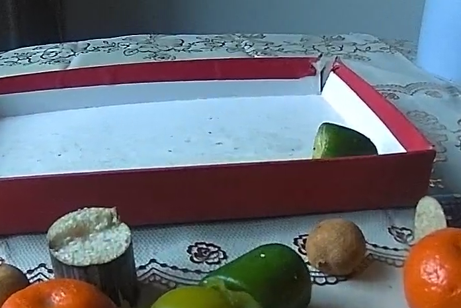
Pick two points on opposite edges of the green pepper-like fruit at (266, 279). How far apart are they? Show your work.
Physical size ≈ 3.2 cm
Edges: (235, 258), (305, 307)
Apparent size = √((305 − 235)² + (307 − 258)²) = 85 px
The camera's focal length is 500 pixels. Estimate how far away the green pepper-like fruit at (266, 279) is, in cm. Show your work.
Distance from the camera = focal length × physical size ÷ apparent size = 500 × 3.2 ÷ 85 = 18.8 cm
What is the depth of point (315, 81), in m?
0.409
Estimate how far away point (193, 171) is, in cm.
23.0
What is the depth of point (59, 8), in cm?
125.3
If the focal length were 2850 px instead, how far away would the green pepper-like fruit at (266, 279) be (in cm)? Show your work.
Distance from the camera = focal length × physical size ÷ apparent size = 2850 × 3.2 ÷ 85 = 107.3 cm
